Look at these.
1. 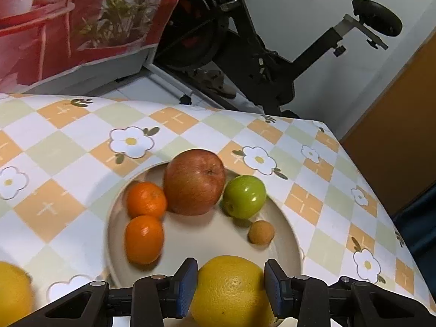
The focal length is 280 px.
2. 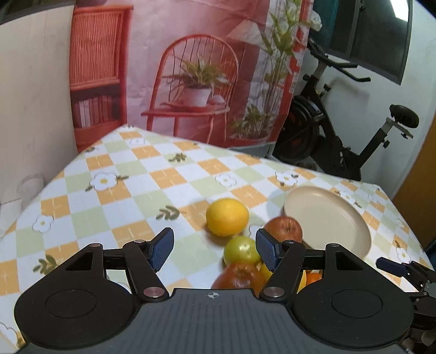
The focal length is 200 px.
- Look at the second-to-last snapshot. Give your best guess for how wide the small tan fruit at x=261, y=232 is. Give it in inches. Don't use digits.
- one inch
